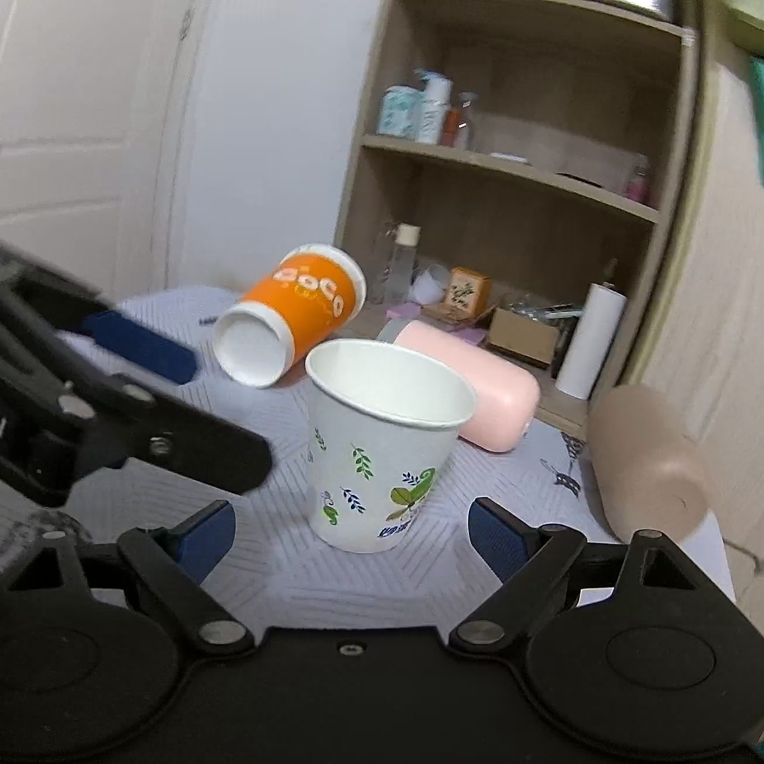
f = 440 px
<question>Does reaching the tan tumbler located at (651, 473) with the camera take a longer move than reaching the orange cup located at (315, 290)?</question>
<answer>No</answer>
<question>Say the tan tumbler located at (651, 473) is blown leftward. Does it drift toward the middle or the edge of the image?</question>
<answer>The middle</answer>
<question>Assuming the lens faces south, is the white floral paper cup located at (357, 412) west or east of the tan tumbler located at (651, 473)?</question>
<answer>East</answer>
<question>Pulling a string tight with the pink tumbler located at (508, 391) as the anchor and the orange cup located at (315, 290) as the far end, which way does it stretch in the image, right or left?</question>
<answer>Left</answer>
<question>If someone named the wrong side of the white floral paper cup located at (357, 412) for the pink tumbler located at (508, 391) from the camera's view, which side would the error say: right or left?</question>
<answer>Left</answer>
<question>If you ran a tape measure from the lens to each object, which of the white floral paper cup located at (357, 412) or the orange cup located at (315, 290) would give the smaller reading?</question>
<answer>The white floral paper cup</answer>
